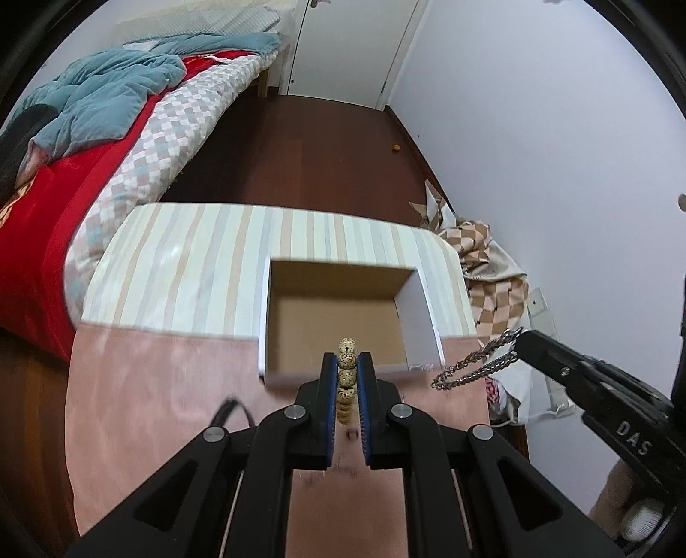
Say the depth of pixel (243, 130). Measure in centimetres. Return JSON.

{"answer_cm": 128.1}

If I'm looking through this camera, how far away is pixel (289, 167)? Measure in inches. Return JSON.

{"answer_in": 46.0}

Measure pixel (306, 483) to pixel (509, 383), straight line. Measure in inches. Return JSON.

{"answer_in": 25.7}

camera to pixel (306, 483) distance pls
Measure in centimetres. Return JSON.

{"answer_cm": 21.6}

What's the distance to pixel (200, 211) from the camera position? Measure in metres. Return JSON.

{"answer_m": 0.354}

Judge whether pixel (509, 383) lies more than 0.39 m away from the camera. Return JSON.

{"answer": true}

